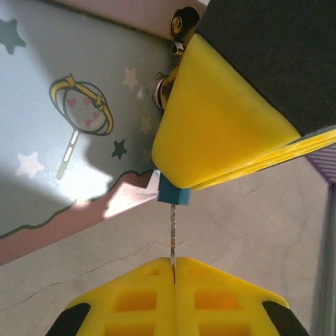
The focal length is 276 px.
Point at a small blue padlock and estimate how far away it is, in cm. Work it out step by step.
Position in the image: (173, 191)
Edge pixels: (158, 187), (189, 193)
Size in the image = √((189 - 158)² + (193 - 187)²) = 32 px
Actual size ≈ 1.0 cm
Distance from the camera = focal length · actual size / size in the image = 276 · 1.0 / 32 = 8.6 cm
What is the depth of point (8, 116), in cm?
6.0
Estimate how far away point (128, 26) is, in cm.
7.7
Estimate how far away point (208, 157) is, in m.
0.072
